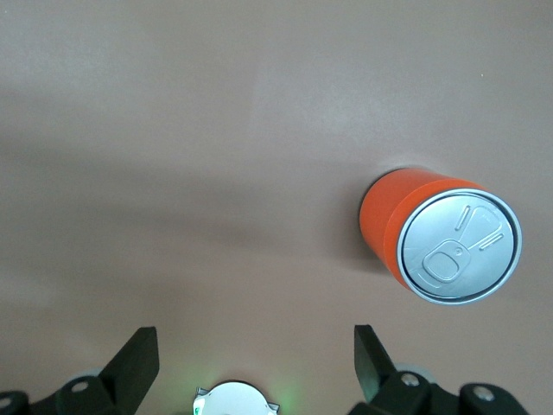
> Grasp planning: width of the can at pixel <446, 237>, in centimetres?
approx. 16.7 cm
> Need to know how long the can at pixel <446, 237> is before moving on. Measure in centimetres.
approx. 25.4 cm
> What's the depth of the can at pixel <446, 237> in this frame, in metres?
approx. 0.448 m
